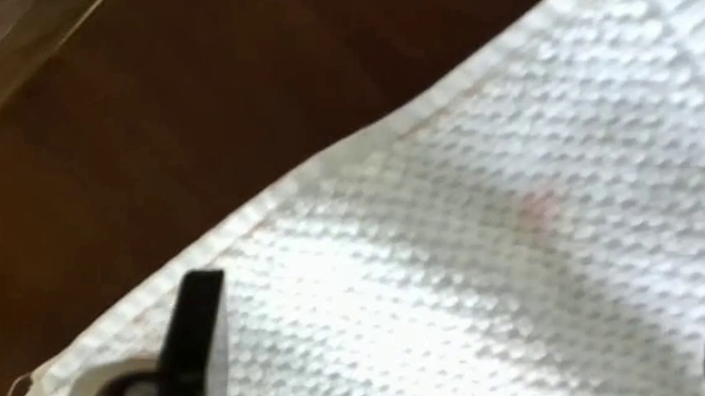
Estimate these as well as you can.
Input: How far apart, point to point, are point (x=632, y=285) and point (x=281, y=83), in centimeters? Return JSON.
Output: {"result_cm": 10}
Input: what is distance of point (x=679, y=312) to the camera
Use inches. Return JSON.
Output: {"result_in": 8}
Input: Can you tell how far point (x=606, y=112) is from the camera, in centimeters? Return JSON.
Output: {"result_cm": 20}
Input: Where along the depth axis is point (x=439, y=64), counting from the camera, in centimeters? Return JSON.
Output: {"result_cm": 23}
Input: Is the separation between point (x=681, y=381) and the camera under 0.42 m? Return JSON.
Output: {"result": true}
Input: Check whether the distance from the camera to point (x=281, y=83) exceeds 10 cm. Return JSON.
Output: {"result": true}
